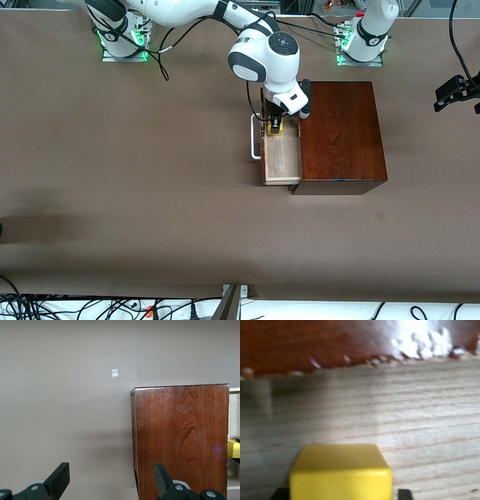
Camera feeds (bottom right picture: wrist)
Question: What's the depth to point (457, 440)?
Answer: 188 millimeters.

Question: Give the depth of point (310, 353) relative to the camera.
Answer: 89 millimeters.

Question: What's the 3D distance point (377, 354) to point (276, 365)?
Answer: 33 millimeters.

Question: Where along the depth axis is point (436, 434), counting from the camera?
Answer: 186 millimeters.

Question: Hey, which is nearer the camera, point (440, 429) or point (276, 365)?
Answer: Point (276, 365).

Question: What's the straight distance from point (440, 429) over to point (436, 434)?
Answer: 4 millimeters.

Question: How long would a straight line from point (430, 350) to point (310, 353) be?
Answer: 40 millimeters.

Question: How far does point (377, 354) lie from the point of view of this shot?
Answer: 91 millimeters.

